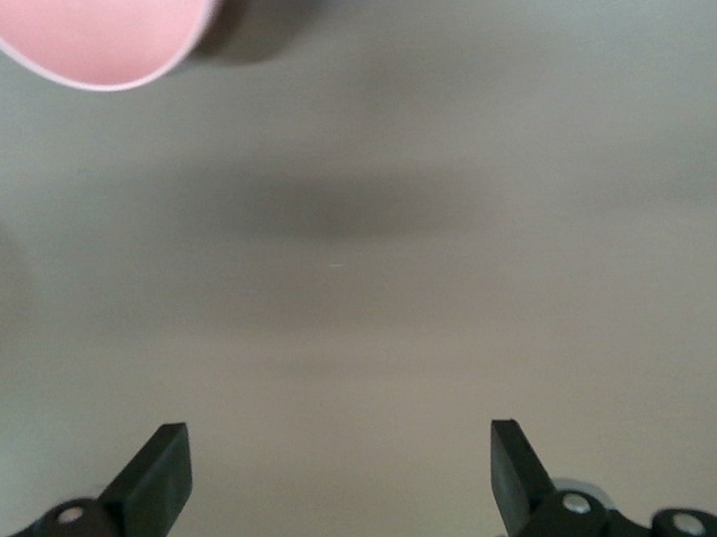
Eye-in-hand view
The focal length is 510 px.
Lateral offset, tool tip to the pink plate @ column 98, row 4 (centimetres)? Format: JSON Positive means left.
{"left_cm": 13.8}
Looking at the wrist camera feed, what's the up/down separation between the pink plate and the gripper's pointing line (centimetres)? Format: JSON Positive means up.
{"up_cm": 17.4}
